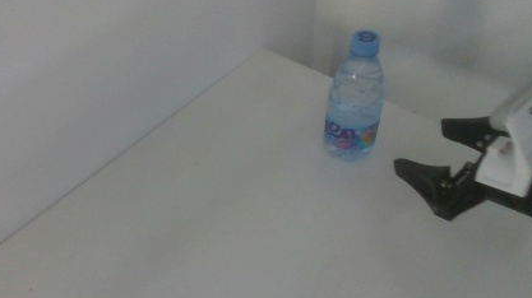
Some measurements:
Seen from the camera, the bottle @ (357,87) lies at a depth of 64.9 centimetres.
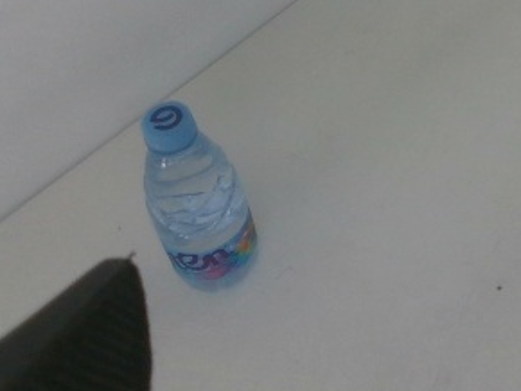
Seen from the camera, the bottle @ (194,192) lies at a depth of 53.0 centimetres.
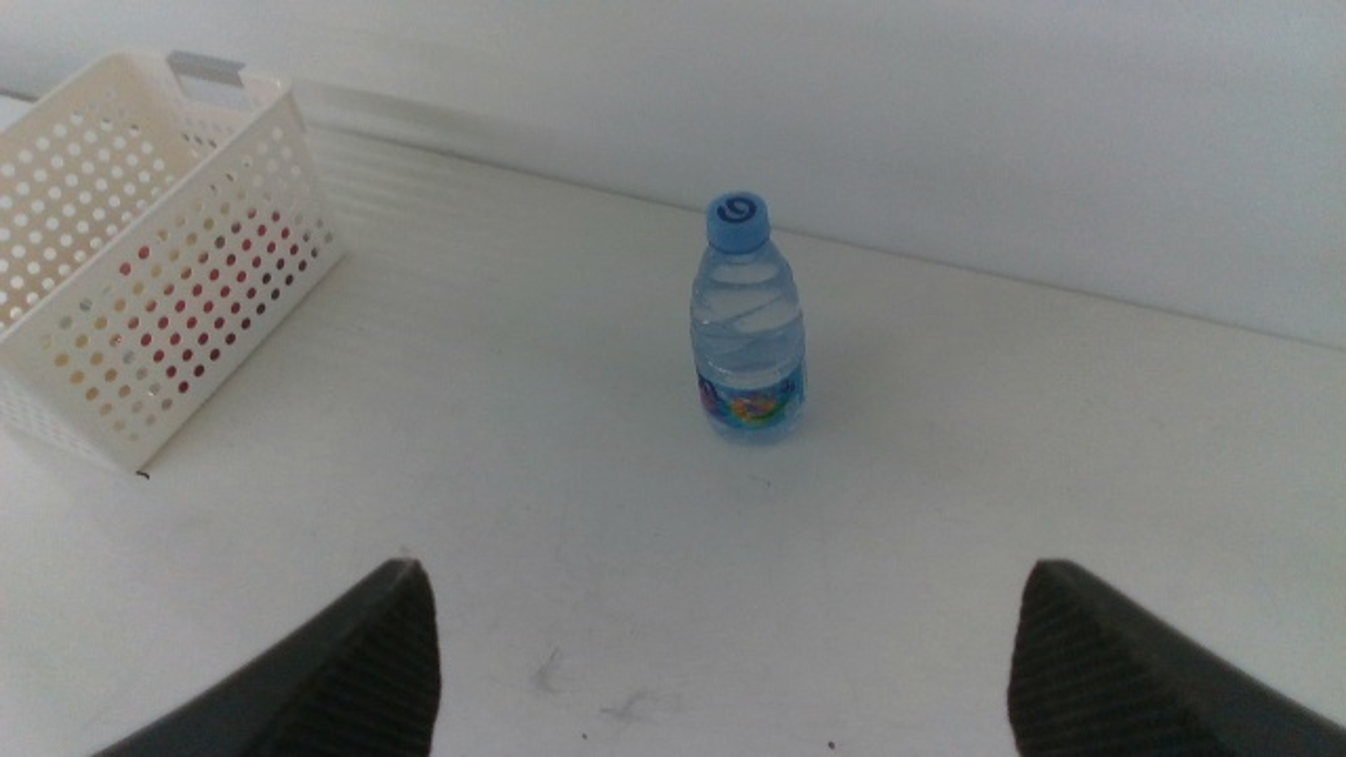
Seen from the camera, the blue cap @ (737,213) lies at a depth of 46.7 centimetres.
